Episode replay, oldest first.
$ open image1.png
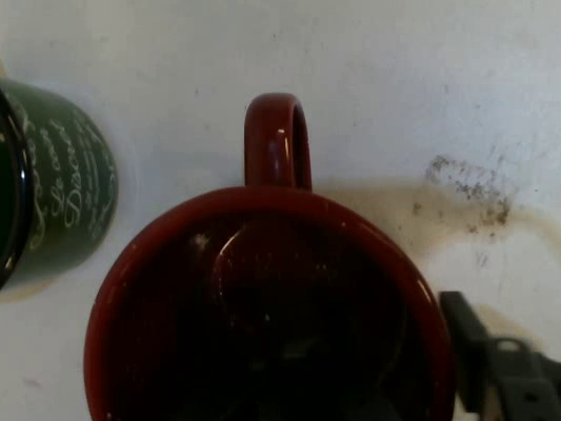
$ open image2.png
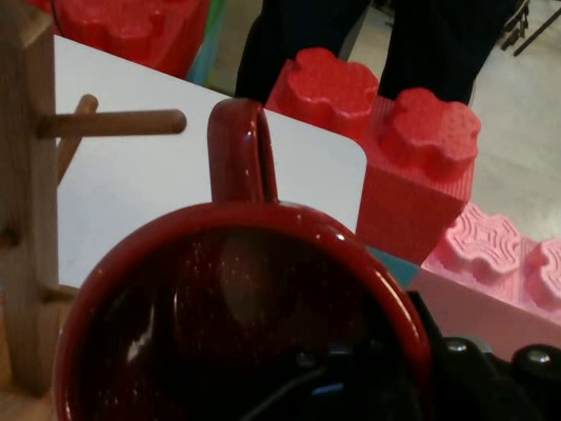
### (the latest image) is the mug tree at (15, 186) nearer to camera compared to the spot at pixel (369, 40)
yes

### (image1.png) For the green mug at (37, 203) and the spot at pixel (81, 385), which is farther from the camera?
the spot at pixel (81, 385)

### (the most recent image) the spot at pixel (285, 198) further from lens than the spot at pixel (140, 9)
no

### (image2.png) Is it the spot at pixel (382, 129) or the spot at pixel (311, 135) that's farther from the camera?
the spot at pixel (382, 129)

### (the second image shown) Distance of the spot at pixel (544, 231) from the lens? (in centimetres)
160.2 cm

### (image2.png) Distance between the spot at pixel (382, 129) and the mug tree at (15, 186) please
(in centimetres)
66.7 cm

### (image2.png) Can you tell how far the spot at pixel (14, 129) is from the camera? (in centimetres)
25.3 cm

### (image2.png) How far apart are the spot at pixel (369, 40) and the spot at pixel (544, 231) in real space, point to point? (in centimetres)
78.9 cm

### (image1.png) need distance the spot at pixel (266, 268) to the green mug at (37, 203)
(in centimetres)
8.2 cm

